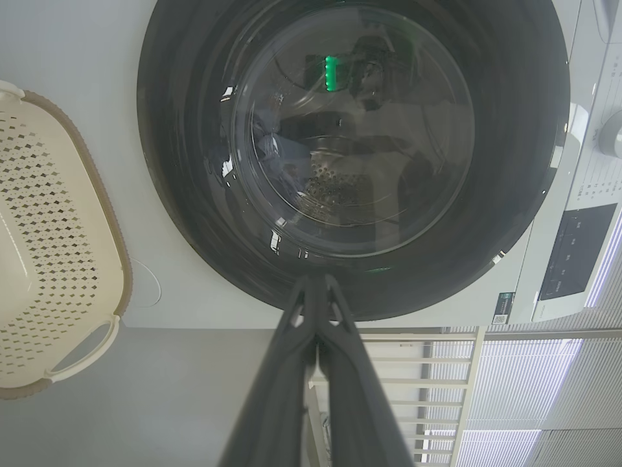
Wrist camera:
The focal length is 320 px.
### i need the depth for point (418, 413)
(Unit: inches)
That's 83.6 inches.

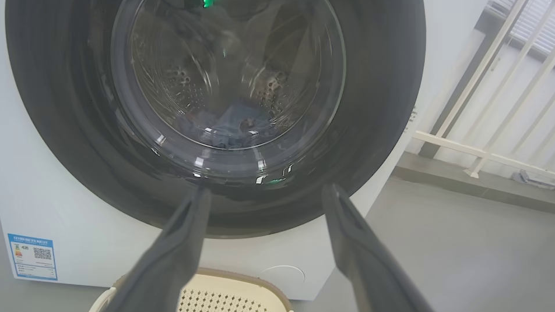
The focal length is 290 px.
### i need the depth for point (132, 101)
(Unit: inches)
That's 15.0 inches.

